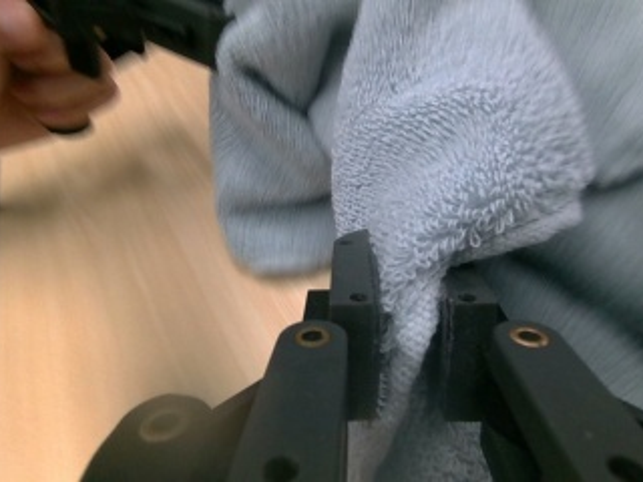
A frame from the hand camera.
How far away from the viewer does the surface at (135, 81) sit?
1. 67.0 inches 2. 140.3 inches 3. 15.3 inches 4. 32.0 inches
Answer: 3.
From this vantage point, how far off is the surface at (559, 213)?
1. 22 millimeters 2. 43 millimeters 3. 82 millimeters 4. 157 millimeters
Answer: 3.
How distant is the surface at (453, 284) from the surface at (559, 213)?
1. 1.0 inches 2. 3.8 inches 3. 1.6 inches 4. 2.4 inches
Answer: 1.
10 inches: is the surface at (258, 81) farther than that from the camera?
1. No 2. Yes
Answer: 1.
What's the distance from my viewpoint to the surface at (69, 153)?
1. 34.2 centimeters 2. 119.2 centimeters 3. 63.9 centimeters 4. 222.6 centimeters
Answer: 1.
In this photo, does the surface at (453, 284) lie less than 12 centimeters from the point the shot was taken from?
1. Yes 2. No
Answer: 1.
